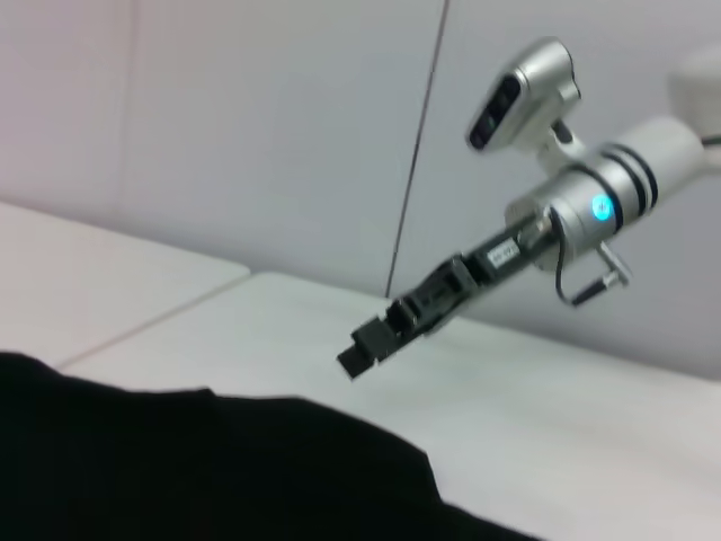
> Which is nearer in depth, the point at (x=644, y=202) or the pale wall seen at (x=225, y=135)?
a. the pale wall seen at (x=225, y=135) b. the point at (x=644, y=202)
b.
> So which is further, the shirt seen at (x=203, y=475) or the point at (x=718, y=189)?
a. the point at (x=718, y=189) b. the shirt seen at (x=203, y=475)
a.
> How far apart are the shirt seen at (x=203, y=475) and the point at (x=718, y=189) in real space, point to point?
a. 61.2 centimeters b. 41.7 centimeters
a.
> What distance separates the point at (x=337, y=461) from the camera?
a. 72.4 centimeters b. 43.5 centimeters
b.
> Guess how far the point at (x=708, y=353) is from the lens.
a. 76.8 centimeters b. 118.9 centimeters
a.
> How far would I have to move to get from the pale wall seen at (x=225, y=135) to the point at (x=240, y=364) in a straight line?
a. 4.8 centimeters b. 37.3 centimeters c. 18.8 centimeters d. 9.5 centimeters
b.
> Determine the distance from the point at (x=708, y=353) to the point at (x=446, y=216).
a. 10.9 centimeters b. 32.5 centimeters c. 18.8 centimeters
b.
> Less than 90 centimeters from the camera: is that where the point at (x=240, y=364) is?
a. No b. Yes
b.
